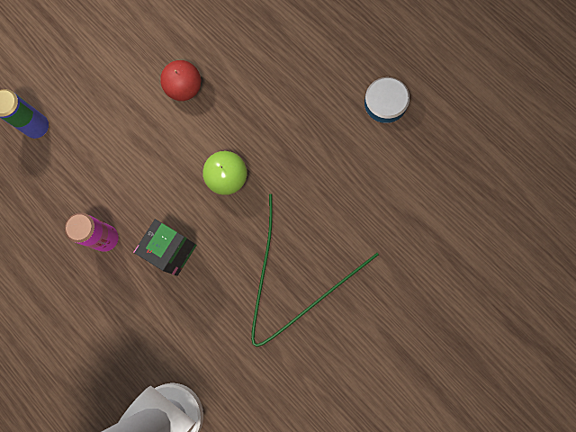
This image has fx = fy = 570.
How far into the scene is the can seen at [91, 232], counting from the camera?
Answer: Approximately 39 inches.
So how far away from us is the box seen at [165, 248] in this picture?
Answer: Approximately 39 inches.
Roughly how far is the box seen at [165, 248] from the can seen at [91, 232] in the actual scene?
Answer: Approximately 5 inches.
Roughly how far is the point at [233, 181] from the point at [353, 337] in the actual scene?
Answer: Approximately 14 inches.
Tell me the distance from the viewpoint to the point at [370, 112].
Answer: Approximately 44 inches.
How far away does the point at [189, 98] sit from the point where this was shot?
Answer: Approximately 44 inches.
